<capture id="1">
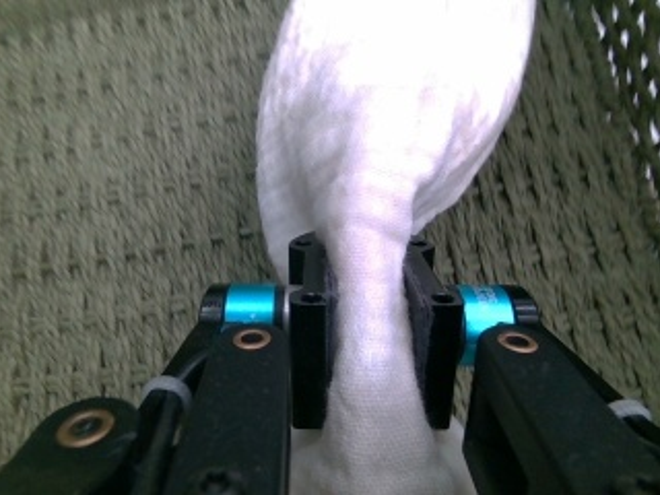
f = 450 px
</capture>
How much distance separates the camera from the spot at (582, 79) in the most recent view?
17.0 cm
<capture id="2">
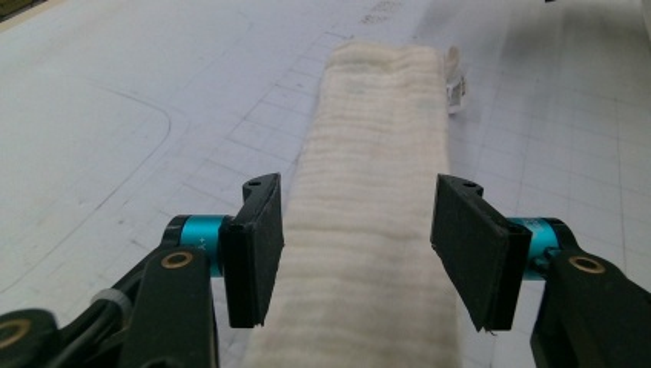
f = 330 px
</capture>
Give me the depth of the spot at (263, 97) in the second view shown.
22.9 cm
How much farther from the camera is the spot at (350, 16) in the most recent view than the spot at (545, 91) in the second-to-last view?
12.7 cm
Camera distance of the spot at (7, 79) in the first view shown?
17.6 cm
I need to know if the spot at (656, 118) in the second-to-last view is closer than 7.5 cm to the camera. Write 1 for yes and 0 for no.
0
